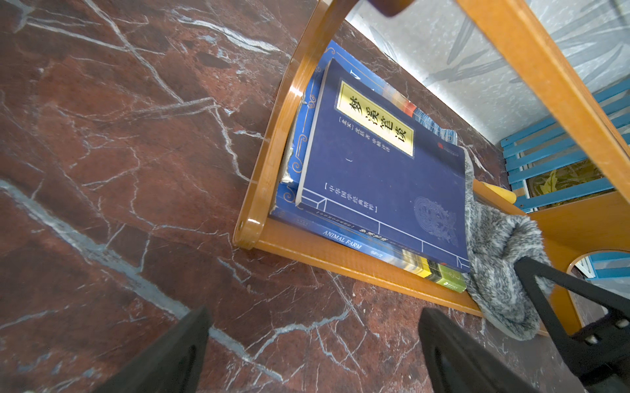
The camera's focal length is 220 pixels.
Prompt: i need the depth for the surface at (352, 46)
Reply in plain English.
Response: The surface at (352, 46) has a depth from the camera of 344 millimetres.

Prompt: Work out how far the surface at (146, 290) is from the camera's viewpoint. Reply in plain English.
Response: The surface at (146, 290) is at a depth of 123 millimetres.

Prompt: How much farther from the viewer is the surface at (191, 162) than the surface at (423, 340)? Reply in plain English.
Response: The surface at (191, 162) is more remote from the camera than the surface at (423, 340) by 68 millimetres.

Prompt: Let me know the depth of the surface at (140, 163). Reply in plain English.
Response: From the viewpoint of this photo, the surface at (140, 163) is 144 millimetres away.

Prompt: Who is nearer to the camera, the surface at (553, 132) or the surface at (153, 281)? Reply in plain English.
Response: Of the surface at (553, 132) and the surface at (153, 281), the lower depth value goes to the surface at (153, 281).

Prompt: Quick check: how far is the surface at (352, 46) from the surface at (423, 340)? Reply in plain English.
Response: The actual distance between the surface at (352, 46) and the surface at (423, 340) is close to 373 millimetres.

